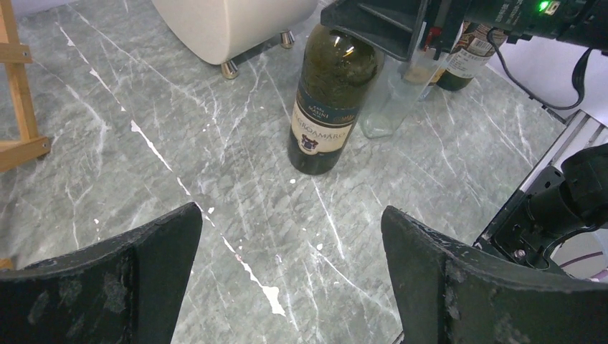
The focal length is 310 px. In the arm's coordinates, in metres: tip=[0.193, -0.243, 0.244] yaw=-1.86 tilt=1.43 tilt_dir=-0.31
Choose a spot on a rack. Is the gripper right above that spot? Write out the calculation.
Rack: pixel (21, 150)
Spot straight below the gripper: (259, 294)
Error right in the image ≈ -0.275 m
Error up in the image ≈ 0.130 m
Image right, in the arm's axes = (cos(yaw), sin(yaw)) = (cos(-1.86), sin(-1.86)) = (-0.285, -0.958)
Image up, in the arm's axes = (-sin(yaw), cos(yaw)) = (0.958, -0.285)
Move = error right · image right + error up · image up = -0.275 · (-0.285, -0.958) + 0.130 · (0.958, -0.285) = (0.203, 0.226) m
New position = tip + move = (0.193, -0.243) + (0.203, 0.226) = (0.396, -0.017) m
Length of the move = √(0.203² + 0.226²) = 0.304 m
Lined up (within 0.02 m)? 0.304 ≥ 0.02, so no
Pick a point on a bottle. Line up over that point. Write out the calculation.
Bottle: pixel (343, 61)
Spot straight below the gripper: (259, 294)
Error right in the image ≈ 0.046 m
Error up in the image ≈ 0.161 m
Image right, in the arm's axes = (cos(yaw), sin(yaw)) = (cos(-1.86), sin(-1.86)) = (-0.285, -0.958)
Image up, in the arm's axes = (-sin(yaw), cos(yaw)) = (0.958, -0.285)
Move = error right · image right + error up · image up = 0.046 · (-0.285, -0.958) + 0.161 · (0.958, -0.285) = (0.141, -0.090) m
New position = tip + move = (0.193, -0.243) + (0.141, -0.090) = (0.334, -0.333) m
Length of the move = √(0.141² + (-0.090)²) = 0.167 m
Lined up already (within 0.02 m)? 0.167 ≥ 0.02, so no
